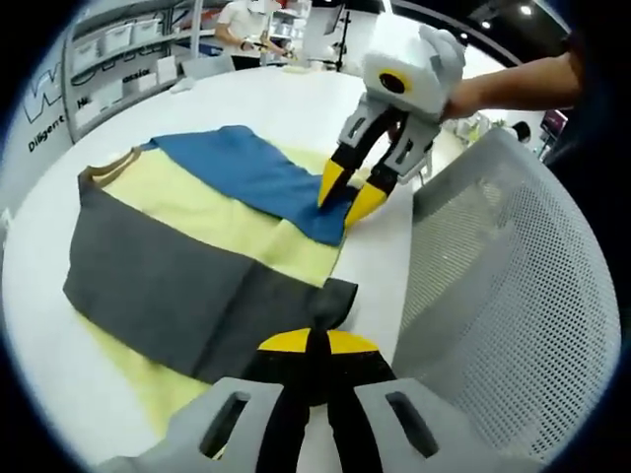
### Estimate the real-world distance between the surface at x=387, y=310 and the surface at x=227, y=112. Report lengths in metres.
roughly 0.509 meters

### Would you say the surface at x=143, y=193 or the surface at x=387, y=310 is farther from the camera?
the surface at x=143, y=193

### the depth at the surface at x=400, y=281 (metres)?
roughly 0.180 meters

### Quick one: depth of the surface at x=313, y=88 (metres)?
roughly 0.688 meters

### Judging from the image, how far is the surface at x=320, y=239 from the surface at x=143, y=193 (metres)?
roughly 0.237 meters

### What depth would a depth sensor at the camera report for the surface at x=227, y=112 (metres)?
roughly 0.401 meters

